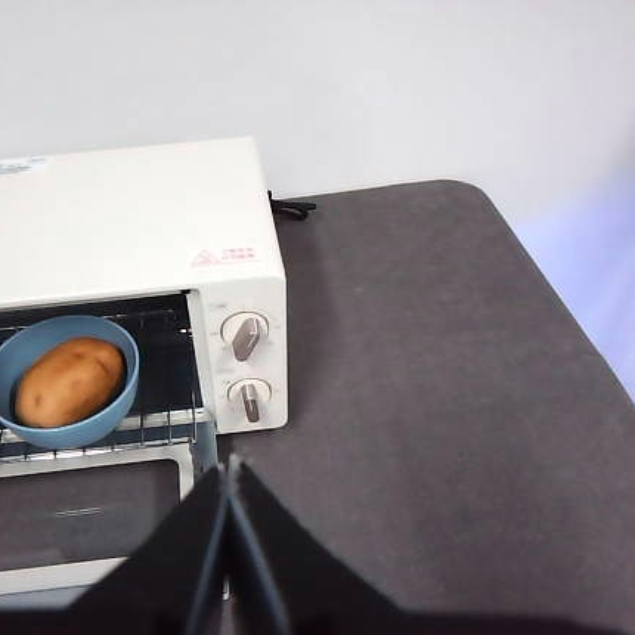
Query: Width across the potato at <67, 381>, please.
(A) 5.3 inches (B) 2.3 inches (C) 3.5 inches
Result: B
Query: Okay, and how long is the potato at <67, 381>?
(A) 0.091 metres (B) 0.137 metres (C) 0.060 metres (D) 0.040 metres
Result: A
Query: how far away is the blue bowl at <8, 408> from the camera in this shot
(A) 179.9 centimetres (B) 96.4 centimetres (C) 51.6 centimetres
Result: C
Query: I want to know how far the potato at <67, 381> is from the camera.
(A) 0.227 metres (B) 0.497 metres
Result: B
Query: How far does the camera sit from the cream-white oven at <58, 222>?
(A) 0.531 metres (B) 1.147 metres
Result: A
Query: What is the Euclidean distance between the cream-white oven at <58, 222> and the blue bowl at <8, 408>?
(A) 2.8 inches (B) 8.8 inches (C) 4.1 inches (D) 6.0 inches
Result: D
